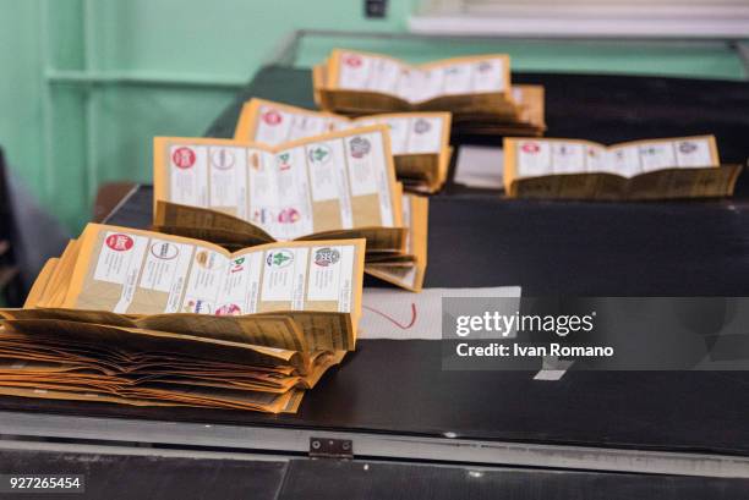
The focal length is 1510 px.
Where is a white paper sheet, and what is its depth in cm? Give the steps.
Position in the image: (414, 311)
Edges: (359, 323), (519, 290)
Size in the image = sqrt((519 - 359)**2 + (323 - 290)**2) = 163 px
Actual size ~ 25.0 cm
Distance from the camera = focal length * actual size / size in the image = 1510 * 25.0 / 163 = 231.6 cm
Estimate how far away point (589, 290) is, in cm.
236.1
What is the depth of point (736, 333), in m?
2.241
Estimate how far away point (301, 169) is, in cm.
259.8
